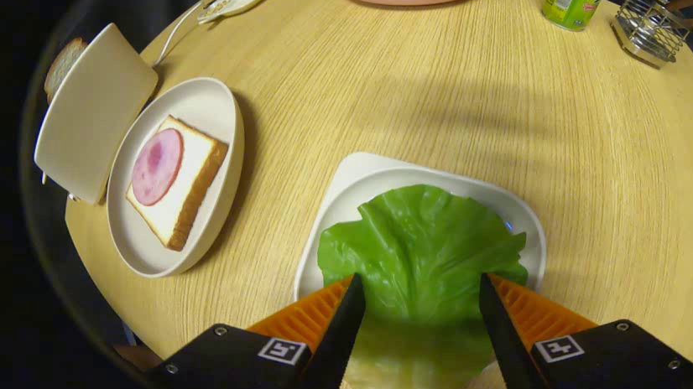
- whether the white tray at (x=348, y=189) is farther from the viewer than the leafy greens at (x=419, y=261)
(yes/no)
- yes
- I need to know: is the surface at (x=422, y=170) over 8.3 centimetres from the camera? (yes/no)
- yes
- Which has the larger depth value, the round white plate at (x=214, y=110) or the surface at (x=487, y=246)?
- the round white plate at (x=214, y=110)
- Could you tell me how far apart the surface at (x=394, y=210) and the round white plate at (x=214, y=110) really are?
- 20.8 centimetres
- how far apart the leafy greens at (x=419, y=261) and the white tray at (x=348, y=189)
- 7.0 centimetres
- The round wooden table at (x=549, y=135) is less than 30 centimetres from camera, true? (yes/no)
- yes
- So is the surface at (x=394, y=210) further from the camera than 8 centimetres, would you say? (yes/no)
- yes
